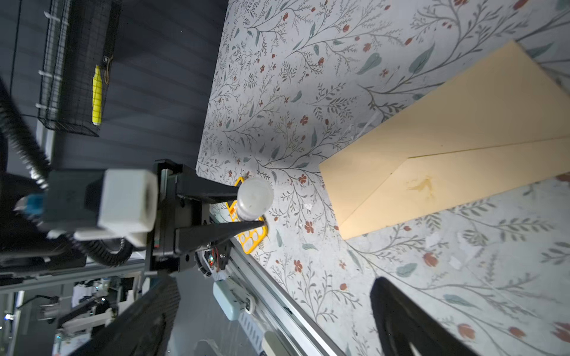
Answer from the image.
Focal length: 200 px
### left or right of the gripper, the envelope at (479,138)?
Right

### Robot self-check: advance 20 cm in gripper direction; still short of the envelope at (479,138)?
No

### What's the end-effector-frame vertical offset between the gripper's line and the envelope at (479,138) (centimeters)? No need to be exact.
Up: 3 cm

